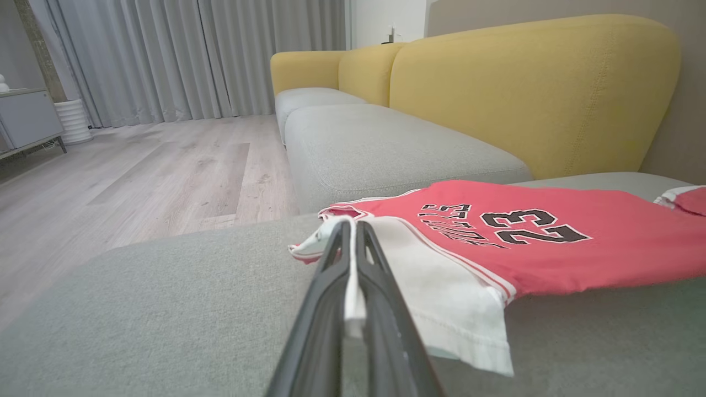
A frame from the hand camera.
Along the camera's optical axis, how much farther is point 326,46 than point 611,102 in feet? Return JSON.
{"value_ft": 8.5}
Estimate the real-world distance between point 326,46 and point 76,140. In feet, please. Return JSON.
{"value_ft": 8.7}
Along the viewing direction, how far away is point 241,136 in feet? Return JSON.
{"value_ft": 7.6}
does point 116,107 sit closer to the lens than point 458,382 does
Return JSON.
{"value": false}
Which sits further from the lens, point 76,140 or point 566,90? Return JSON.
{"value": "point 76,140"}
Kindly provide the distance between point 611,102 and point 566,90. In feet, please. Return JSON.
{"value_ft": 0.3}
